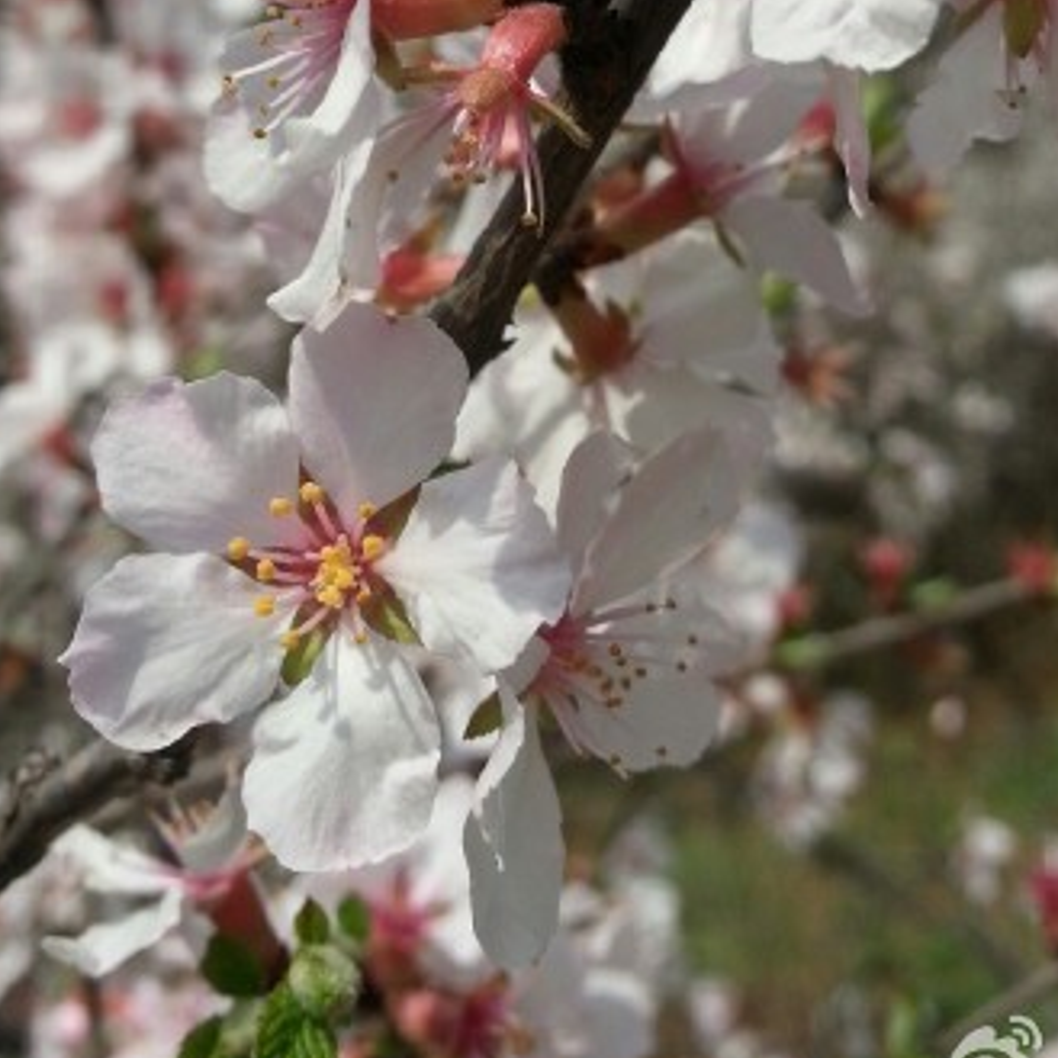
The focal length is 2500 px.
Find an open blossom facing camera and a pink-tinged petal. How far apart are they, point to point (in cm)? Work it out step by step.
Open blossom facing camera: at (310, 577), depth ≈ 11.6 cm
Pink-tinged petal: at (516, 844), depth ≈ 11.1 cm
Gap in the image plane ≈ 1.5 cm
Depth gap = 11.6 − 11.1 = 0.5 cm
Distance = √(gap in the image plane² + depth gap²) = √(1.5² + 0.5²) = 1.6 cm
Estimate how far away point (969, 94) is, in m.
0.11
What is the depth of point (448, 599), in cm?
10.9
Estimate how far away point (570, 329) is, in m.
0.12
